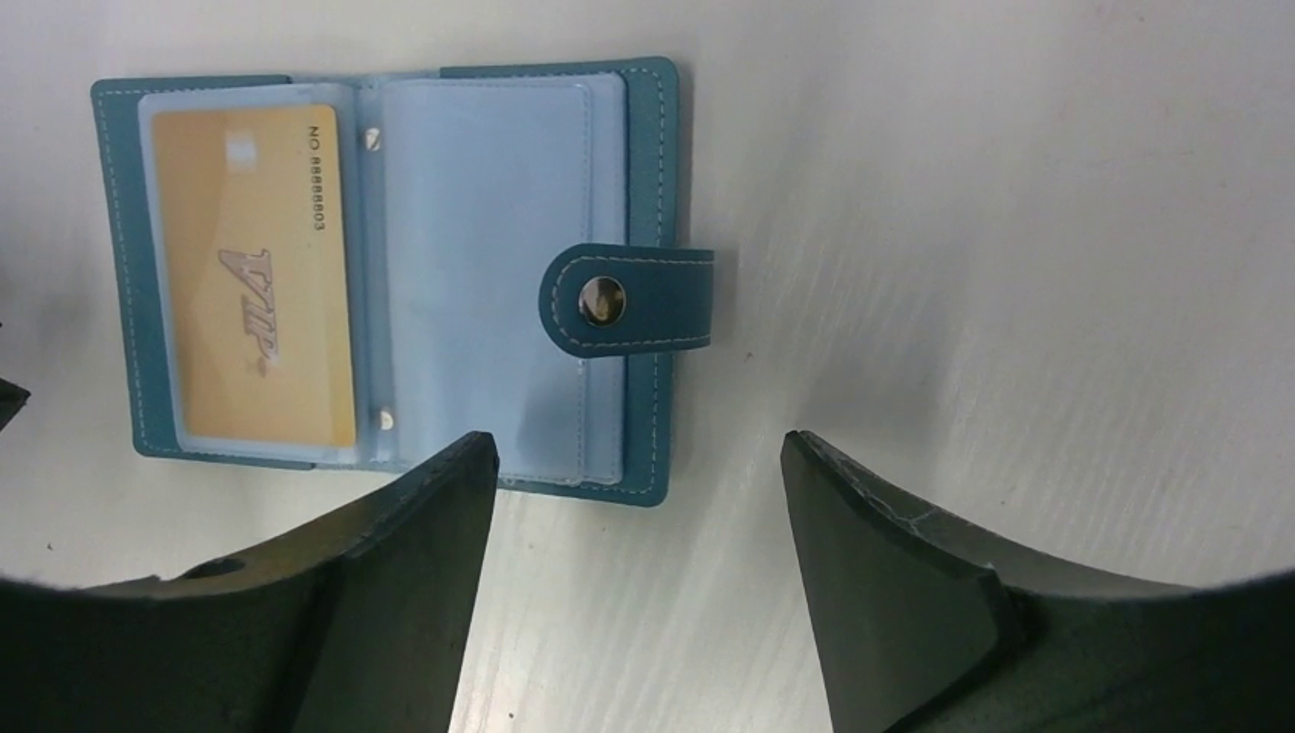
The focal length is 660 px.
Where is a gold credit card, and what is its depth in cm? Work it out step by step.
Location: (249, 179)
Opposite edges: (243, 109), (263, 439)
Apparent size = sqrt((263 - 243)^2 + (439 - 109)^2) = 331 px
Real size ≈ 8.4 cm
Depth = focal length * real size / apparent size = 660 * 8.4 / 331 = 16.7 cm
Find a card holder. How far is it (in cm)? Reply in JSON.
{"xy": [510, 161], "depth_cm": 15.2}
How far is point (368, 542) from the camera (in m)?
0.084
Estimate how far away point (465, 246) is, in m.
0.158
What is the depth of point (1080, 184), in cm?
13.6
